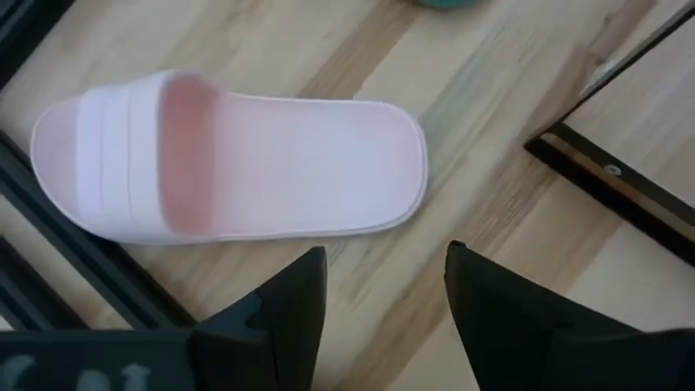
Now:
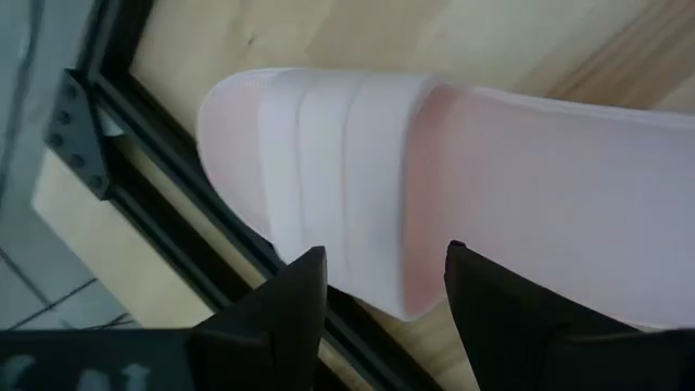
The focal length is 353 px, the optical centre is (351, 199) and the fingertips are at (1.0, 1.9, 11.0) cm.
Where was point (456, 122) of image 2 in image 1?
[217, 116]
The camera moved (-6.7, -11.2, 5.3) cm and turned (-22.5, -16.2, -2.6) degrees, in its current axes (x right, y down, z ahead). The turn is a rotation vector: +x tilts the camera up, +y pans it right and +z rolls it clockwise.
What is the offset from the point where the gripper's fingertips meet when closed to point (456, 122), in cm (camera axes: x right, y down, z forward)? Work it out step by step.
In image 1: (217, 116)
Lens distortion: small
With the camera's turn undone = (217, 116) rotated by (22.5, 16.2, 2.6) degrees = (317, -48)
Shift in y = -48 − 122 = -170 px
Pixels from centre = -48 − 199 = -247 px
Depth = (focal length × move down − pixels from centre × move ahead) / shift = (353 × (-11.2) − (-247) × 5.3) / (-170) = (-3953.6 − (-1309.1)) / (-170) = -2644.5 / (-170) = 15.6 cm
Right of the camera = (x − centre x) × depth / focal length = (456 − 351) × 15.6 / 353 = 4.6 cm
Down from the camera = (y − centre y) × depth / focal length = (122 − 199) × 15.6 / 353 = -3.4 cm
From the fingertips = (right, down, depth) − fingertips = (4.6, -3.4, 15.6) − (1.0, 1.9, 11.0) = (3.6, -5.3, 4.6) cm
Between the fingers? no
